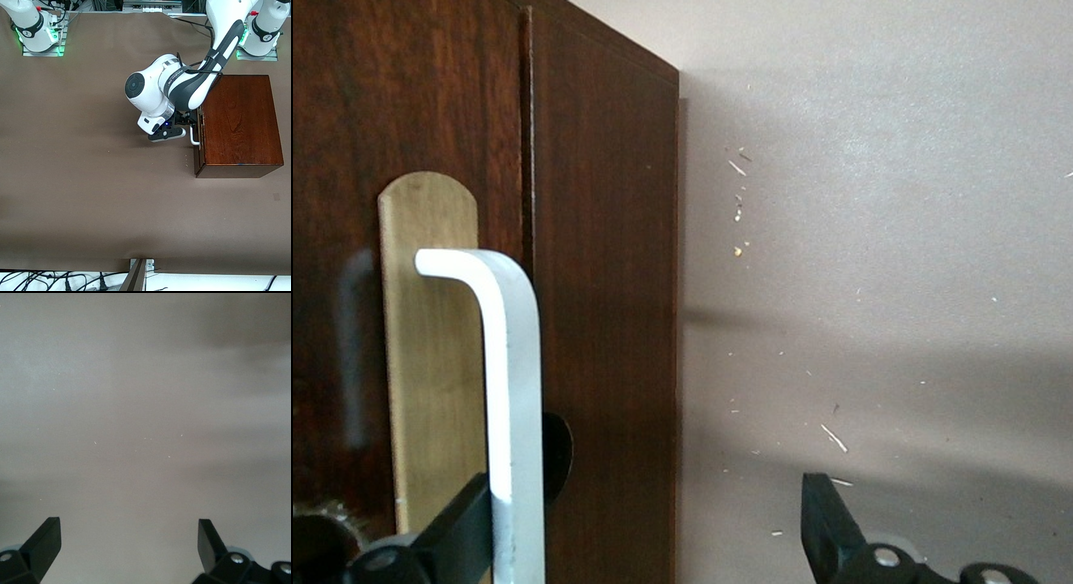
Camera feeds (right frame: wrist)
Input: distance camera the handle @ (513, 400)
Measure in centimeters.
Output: About 12.8 centimeters.
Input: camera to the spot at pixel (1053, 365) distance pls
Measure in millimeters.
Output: About 200 millimeters.
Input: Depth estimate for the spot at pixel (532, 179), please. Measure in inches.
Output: About 6.9 inches.
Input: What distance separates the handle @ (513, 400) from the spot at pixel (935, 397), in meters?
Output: About 0.182 meters.
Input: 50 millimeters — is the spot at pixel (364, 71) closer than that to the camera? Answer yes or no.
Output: No.
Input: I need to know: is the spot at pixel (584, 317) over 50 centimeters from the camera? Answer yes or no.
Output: No.
